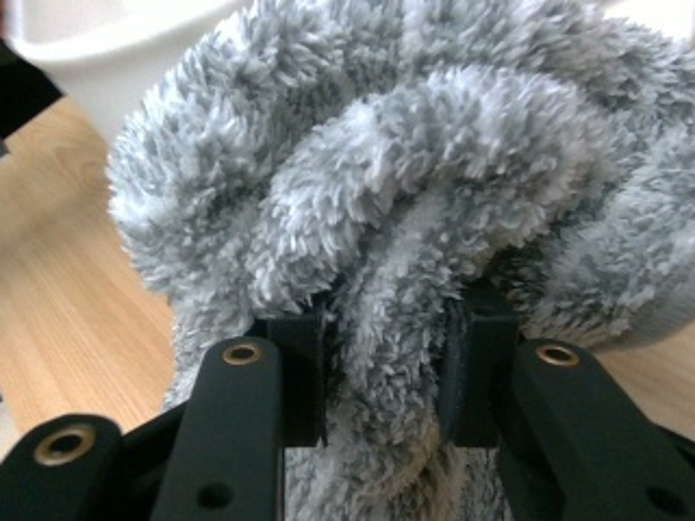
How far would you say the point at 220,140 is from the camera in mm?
75

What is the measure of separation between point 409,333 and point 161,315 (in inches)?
7.61

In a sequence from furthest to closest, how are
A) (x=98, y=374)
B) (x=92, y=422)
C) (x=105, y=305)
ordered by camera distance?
(x=105, y=305) → (x=98, y=374) → (x=92, y=422)

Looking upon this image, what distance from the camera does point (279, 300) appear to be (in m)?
0.078

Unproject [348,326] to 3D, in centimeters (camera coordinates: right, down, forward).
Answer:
(0.0, 1.1, 8.1)

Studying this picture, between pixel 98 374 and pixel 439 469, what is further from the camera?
pixel 98 374

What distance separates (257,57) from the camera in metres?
0.073

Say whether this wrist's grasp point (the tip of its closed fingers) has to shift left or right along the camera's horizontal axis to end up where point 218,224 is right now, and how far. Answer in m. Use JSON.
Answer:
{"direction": "left", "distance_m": 0.026}

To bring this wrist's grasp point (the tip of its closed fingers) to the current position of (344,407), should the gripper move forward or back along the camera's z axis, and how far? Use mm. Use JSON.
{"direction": "back", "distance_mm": 29}

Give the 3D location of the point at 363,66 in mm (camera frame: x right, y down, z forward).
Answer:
(3, -31, 75)

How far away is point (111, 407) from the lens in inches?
8.38

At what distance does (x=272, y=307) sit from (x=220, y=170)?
0.079ft

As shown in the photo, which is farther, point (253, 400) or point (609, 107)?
point (609, 107)

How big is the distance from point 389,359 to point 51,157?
42.3 centimetres

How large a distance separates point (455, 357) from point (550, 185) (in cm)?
3.2

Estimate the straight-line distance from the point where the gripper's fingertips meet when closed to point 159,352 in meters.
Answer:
0.152

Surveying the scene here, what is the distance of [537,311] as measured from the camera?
89 millimetres

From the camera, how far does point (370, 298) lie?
79 mm

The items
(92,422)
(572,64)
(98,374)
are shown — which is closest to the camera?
(92,422)

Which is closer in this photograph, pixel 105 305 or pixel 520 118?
pixel 520 118

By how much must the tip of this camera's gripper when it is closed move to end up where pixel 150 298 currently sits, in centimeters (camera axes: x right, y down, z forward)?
(-11.0, 1.4, 13.8)

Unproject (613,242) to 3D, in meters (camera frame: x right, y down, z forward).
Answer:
(0.047, -0.003, 0.085)

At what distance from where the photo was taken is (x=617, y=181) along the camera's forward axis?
88 mm

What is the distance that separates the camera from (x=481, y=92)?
0.071 metres

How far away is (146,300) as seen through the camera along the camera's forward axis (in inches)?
9.87

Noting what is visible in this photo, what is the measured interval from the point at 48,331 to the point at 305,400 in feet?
0.792

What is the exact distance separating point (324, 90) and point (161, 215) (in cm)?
3.4
